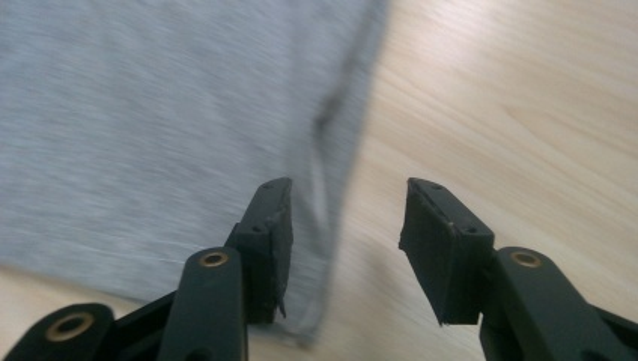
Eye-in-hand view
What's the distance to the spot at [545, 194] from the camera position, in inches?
5.9 inches
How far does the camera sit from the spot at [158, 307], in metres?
0.063 metres
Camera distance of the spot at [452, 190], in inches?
5.9 inches
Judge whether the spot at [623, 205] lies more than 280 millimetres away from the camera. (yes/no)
no
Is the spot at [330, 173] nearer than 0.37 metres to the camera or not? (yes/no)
yes
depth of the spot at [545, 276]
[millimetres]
61 millimetres
